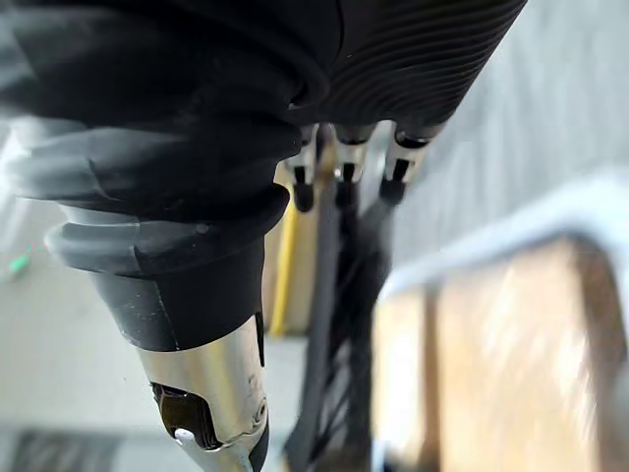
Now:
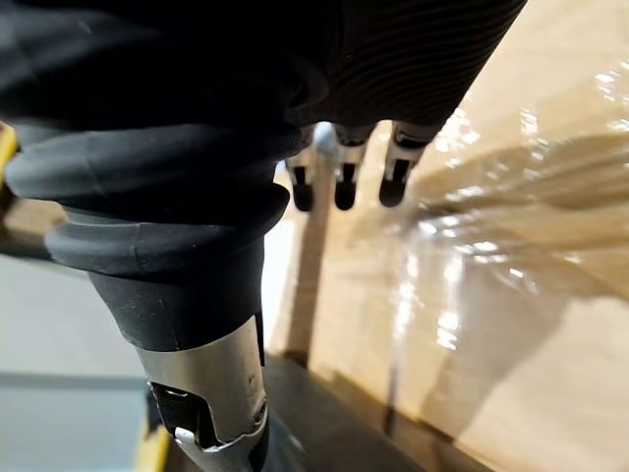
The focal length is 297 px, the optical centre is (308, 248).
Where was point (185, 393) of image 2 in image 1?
on the gripper
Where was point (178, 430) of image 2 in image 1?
on the gripper
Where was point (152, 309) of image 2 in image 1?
on the gripper
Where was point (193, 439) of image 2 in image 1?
on the gripper
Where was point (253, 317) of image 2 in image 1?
on the gripper
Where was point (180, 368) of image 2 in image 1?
on the gripper
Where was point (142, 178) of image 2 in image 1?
on the gripper
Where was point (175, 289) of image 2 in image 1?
on the gripper
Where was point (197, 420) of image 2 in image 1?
on the gripper
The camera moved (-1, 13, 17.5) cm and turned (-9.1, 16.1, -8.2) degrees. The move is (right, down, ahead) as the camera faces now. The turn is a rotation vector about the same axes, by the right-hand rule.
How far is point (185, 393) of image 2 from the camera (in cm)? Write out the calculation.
Same point in image 1: it moves with the camera, so can't triangulate
Estimated depth ≈ 8.4 cm
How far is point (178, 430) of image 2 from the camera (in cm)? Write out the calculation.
Same point in image 1: it moves with the camera, so can't triangulate
Estimated depth ≈ 9.3 cm
